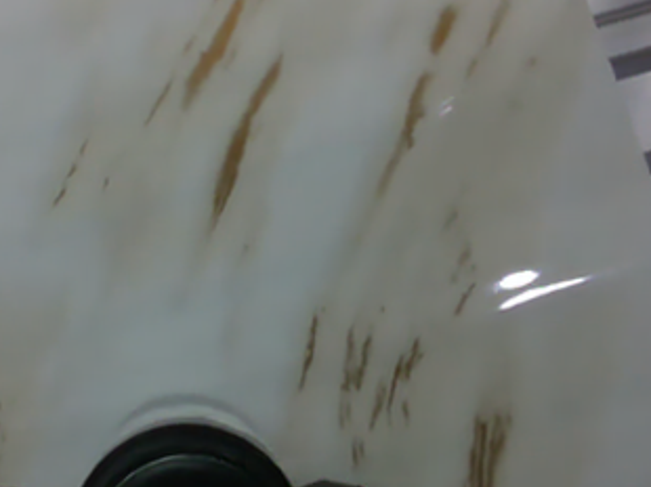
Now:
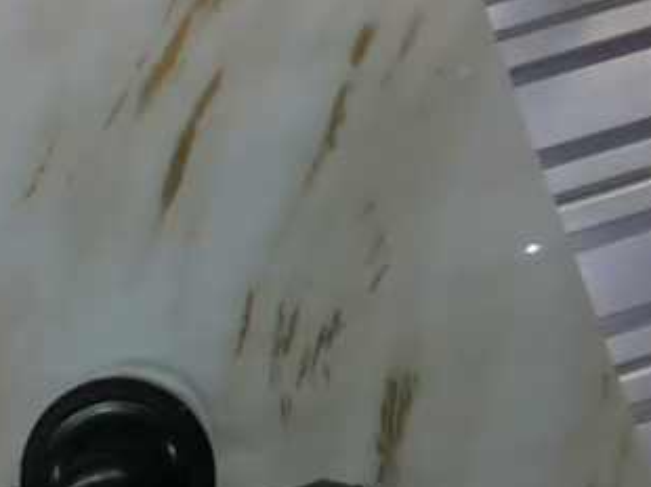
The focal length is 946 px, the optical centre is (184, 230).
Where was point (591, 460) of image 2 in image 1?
out of view
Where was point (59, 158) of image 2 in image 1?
[93, 158]
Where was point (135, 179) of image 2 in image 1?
[181, 183]
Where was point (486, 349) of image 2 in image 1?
[589, 382]
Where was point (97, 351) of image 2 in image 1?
[137, 383]
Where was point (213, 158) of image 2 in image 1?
[271, 159]
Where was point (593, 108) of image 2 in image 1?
out of view
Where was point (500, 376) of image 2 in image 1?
[606, 414]
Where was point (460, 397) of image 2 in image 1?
[560, 438]
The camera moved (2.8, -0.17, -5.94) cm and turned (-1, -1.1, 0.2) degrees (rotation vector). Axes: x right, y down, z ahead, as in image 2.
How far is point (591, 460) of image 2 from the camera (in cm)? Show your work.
In image 1: out of view, so can't triangulate
Estimated depth ≈ 41.8 cm
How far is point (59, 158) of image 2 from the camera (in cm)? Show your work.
In image 1: (93, 158)
Lens distortion: small
With the camera's turn undone = (93, 158) rotated by (1, 1.1, -0.2) degrees = (111, 142)
Disparity in x = 111 - 59 = 52 px
Pixels from centre = 111 - 184 = -73 px
Depth = (focal length * move right - pixels from centre * move ahead) / disparity = (946 * 2.8 - (-73) * (-5.94)) / 52 = (2648.8 - 433.62) / 52 = 2215.18 / 52 = 42.6 cm
